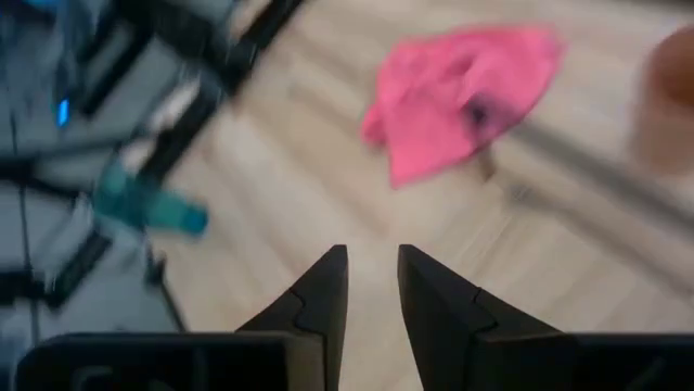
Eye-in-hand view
In the left-right direction, the pink cloth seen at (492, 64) is displaced from the claw by 170 mm right.
To grasp the orange-brown cup, the jaws have to slide right.
The range from the camera to the pink cloth is 426 mm.
The z-distance from the camera to the orange-brown cup is 349 mm.
